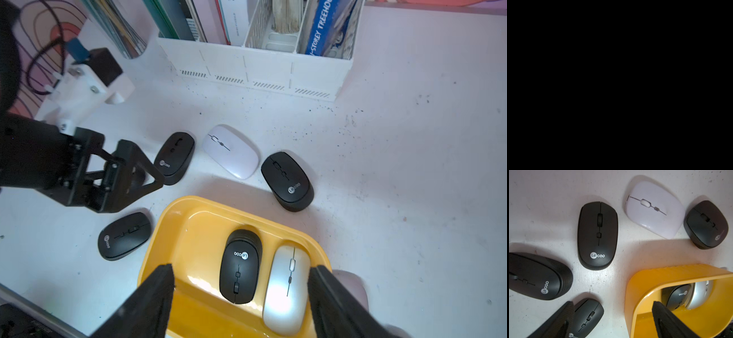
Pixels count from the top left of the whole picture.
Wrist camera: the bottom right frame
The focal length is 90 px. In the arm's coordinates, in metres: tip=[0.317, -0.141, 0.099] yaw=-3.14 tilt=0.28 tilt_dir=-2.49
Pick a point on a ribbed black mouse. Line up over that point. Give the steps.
Ribbed black mouse: at (532, 275)
Spot straight below the gripper: (601, 267)
Gap right in the picture ≈ -0.097 m
Gap up in the picture ≈ 0.012 m (as if seen from straight overhead; perspective puts the point's pixel below the landing spot)
Picture right, in the arm's axes = (cos(yaw), sin(yaw)) = (cos(-3.14), sin(-3.14)) = (-1.000, -0.002)
Picture up, in the arm's axes = (-sin(yaw), cos(yaw)) = (0.002, -1.000)
Move = gap right × picture right + gap up × picture up = -0.097 × (-1.000, -0.002) + 0.012 × (0.002, -1.000) = (0.097, -0.012) m
Goal = tip + move = (0.317, -0.141) + (0.097, -0.012) = (0.414, -0.153) m
Length of the move = √(0.097² + (-0.012)²) = 0.098 m
Already lined up (within 0.02 m)? 0.098 ≥ 0.02, so no
